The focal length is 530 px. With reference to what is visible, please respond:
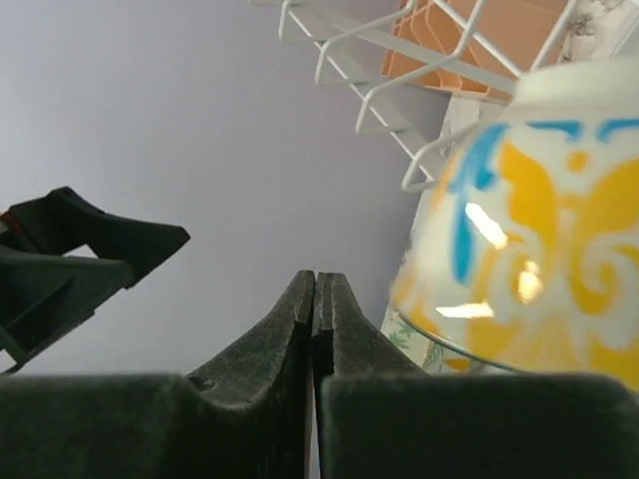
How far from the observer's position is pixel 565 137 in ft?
0.355

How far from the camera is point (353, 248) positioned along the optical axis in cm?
75.5

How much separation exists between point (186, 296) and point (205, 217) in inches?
4.87

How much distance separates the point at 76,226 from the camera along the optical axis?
1.424ft

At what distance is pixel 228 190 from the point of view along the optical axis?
73.3cm

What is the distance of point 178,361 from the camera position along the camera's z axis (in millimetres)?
812

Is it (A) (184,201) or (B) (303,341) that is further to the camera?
(A) (184,201)

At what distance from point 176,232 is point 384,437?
41.0 centimetres

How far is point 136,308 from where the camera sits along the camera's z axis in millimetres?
787

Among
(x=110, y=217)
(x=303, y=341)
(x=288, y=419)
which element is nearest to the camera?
(x=288, y=419)

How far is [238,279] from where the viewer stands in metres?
0.771

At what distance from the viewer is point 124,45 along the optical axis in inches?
26.67

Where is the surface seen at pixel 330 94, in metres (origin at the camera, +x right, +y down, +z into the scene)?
(0.014, -0.191, 0.692)

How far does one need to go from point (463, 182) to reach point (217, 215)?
642 mm

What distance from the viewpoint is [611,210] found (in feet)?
0.319

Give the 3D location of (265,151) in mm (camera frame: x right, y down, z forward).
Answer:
(-72, -119, 716)

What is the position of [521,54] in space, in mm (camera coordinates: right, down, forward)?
(146, -133, 369)

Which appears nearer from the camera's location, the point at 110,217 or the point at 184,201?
the point at 110,217

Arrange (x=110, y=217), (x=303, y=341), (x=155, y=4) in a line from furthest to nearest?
1. (x=155, y=4)
2. (x=110, y=217)
3. (x=303, y=341)

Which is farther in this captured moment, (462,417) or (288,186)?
(288,186)

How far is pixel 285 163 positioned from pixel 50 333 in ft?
1.413

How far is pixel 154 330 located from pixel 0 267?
19.09 inches

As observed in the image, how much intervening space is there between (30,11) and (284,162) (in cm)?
37.2
